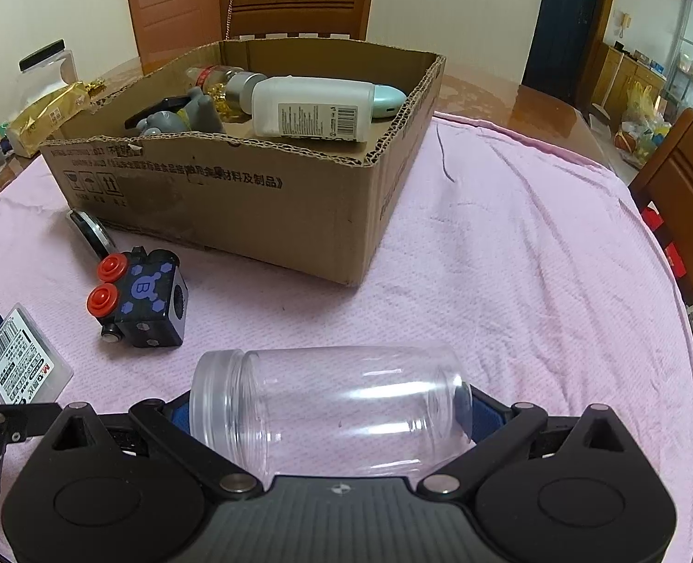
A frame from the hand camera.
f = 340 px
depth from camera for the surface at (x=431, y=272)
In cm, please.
18.8
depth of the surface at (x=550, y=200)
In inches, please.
9.3
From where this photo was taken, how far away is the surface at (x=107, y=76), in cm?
50.3
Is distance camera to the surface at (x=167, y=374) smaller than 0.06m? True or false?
false
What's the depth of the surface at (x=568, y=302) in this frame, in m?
0.175
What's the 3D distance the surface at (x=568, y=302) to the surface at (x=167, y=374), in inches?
8.8
